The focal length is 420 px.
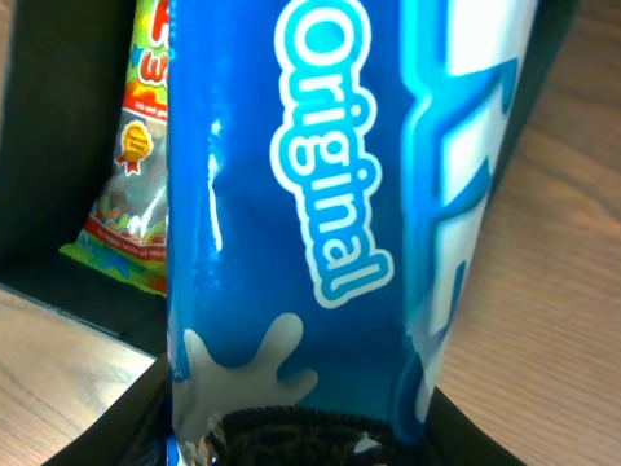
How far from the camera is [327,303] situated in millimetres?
64

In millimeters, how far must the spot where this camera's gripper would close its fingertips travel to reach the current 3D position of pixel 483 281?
160

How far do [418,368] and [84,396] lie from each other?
0.297 m

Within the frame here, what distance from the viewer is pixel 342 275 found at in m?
0.064

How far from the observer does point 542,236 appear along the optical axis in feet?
0.700

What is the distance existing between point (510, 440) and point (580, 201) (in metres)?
0.132

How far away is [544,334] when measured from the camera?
222 millimetres

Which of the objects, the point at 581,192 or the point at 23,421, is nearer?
the point at 581,192

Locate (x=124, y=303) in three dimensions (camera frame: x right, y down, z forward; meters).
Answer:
(-0.093, 0.035, 0.202)

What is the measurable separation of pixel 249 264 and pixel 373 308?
0.065 ft

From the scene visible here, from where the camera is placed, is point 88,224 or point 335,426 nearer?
point 335,426

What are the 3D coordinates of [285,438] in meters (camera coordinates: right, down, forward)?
(-0.004, 0.031, 0.064)

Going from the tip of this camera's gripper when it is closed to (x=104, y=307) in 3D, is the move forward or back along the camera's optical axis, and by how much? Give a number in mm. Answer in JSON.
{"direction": "forward", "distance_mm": 98}

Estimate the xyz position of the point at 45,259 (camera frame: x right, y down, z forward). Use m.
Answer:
(-0.142, 0.014, 0.212)

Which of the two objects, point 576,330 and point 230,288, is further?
point 576,330

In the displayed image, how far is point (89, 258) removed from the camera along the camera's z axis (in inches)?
8.88

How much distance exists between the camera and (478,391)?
0.234 meters

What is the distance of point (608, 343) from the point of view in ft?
0.713

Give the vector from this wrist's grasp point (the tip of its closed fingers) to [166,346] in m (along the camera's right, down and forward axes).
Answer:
(-0.056, 0.016, 0.087)

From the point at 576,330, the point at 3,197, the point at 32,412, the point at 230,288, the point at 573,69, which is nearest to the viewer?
the point at 230,288

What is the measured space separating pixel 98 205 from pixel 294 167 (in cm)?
20.7

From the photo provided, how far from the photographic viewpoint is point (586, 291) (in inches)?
8.45

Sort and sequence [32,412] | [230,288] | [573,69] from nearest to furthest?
[230,288], [573,69], [32,412]

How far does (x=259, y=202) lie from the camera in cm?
6.2

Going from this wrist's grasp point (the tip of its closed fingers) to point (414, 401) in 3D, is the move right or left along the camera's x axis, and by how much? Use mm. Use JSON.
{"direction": "right", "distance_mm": 25}

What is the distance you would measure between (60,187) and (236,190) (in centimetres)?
18.9

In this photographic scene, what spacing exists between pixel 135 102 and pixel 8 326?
0.199 metres
